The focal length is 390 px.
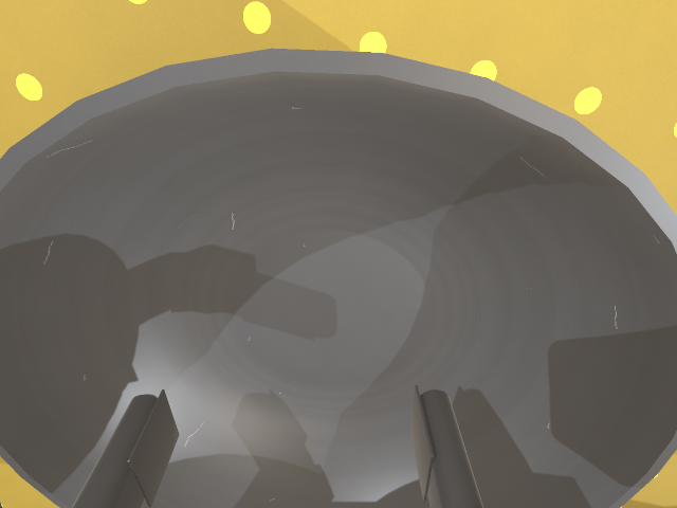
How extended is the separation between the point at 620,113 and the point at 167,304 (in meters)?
0.152

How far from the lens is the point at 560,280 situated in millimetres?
111

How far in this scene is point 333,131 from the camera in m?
0.093

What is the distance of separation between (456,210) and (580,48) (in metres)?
0.051

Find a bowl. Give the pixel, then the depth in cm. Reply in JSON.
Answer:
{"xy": [334, 287], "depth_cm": 13.8}

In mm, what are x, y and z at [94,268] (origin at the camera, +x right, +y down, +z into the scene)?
(-70, 4, 113)

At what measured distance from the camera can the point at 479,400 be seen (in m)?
0.149

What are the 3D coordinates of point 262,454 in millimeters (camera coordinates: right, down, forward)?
(-32, 84, 165)

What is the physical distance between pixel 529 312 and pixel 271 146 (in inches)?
3.72

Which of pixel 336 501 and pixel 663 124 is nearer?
pixel 663 124

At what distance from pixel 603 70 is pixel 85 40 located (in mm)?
138

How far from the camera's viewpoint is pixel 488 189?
0.330ft

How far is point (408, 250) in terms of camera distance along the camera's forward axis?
0.423ft

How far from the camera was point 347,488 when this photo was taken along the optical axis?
6.50 inches

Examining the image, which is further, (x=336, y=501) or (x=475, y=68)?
(x=336, y=501)

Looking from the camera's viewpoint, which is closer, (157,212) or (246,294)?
(157,212)

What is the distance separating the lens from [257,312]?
145 mm

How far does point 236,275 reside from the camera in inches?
5.37
